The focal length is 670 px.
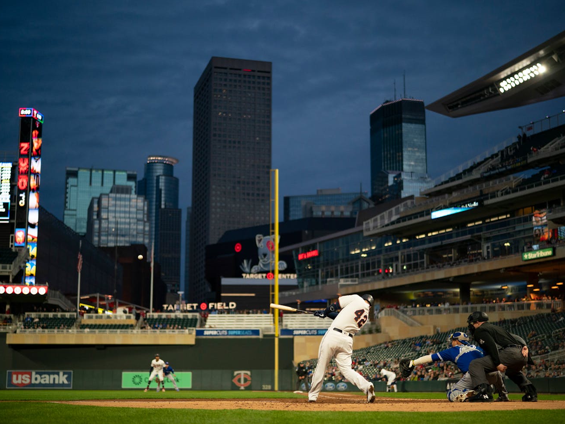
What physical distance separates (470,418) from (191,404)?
6.71 meters

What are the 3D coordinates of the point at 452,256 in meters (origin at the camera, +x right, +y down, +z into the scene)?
(15.29, 3.98, 60.37)

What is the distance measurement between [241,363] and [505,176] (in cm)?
2779

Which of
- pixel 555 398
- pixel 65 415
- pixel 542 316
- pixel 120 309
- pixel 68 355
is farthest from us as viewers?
pixel 120 309

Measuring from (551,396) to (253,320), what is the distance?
3877 cm

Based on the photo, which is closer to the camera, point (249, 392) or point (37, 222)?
point (249, 392)

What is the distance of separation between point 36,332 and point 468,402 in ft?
136

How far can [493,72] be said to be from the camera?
63833 millimetres

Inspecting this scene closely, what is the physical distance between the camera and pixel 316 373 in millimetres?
13597

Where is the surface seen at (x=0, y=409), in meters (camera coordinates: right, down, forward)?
(-5.34, 3.73, 12.76)

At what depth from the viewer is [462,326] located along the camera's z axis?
4626 cm

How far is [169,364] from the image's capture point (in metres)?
48.2

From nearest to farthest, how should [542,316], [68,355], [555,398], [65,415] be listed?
[65,415] < [555,398] < [542,316] < [68,355]

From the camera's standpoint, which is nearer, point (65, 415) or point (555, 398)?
point (65, 415)

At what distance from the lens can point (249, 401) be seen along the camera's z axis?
16365mm

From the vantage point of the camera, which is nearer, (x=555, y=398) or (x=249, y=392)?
(x=555, y=398)

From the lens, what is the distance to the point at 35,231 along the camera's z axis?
5555 centimetres

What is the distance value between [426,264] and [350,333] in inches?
1976

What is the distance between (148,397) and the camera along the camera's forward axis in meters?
23.8

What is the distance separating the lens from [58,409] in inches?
486

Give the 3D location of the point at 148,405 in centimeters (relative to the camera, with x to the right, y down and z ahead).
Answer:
(-282, 410, 1423)

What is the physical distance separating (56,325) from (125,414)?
42.9 meters

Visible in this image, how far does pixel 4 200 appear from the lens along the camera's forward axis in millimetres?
54843
